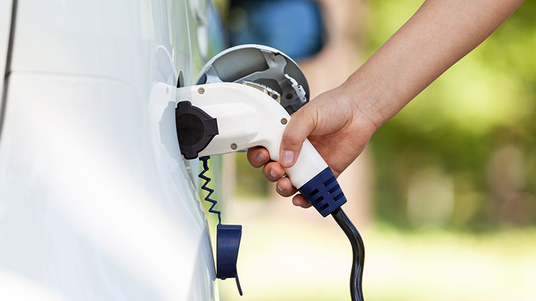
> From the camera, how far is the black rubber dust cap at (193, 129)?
81.0 centimeters.
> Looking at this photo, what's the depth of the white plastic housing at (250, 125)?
84.3 centimeters.
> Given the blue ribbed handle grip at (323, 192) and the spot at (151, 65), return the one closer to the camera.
The spot at (151, 65).
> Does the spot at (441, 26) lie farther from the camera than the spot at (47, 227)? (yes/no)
Yes.
